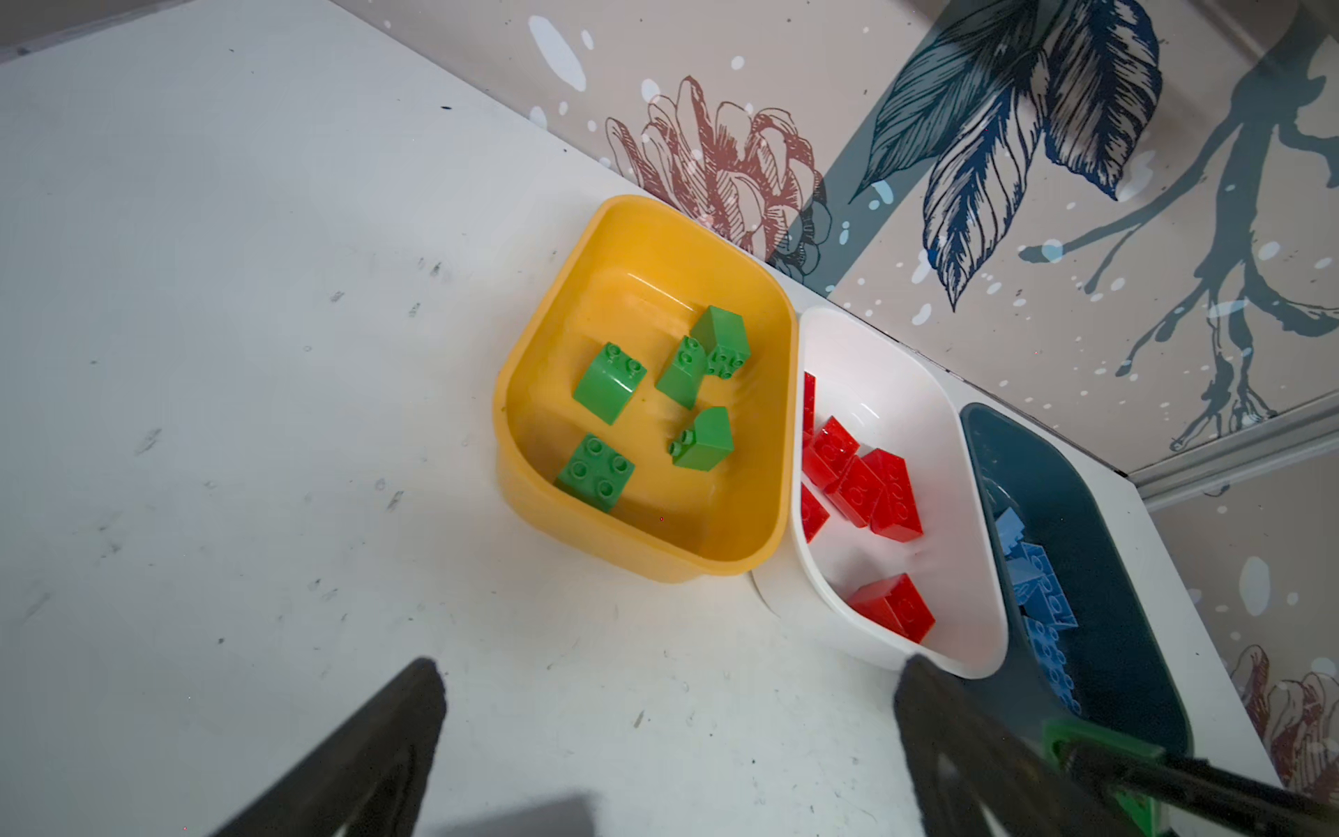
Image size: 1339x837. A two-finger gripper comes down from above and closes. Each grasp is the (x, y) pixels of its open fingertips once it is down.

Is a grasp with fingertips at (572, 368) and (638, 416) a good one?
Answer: Yes

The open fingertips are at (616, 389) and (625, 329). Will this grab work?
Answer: No

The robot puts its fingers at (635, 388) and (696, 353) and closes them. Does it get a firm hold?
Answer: No

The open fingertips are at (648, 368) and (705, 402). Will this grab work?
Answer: Yes

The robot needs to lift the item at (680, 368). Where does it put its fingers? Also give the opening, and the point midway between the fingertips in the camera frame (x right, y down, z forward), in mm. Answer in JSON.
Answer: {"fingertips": [[653, 356], [709, 405]], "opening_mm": 54, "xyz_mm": [10, -18, 352]}

